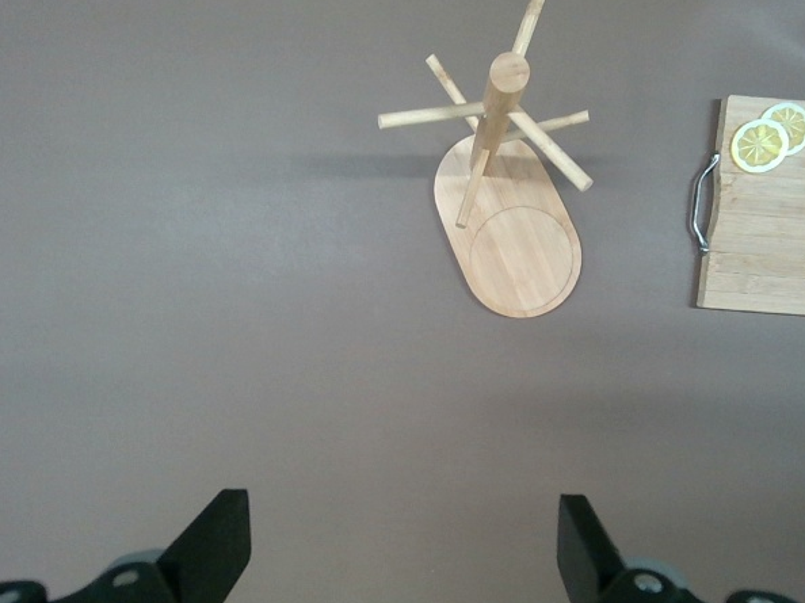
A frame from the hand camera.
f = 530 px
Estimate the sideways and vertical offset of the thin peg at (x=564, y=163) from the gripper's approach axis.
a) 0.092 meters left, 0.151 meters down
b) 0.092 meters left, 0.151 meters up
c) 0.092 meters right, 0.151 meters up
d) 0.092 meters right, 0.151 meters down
c
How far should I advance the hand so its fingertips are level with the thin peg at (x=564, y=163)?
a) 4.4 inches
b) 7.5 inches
b
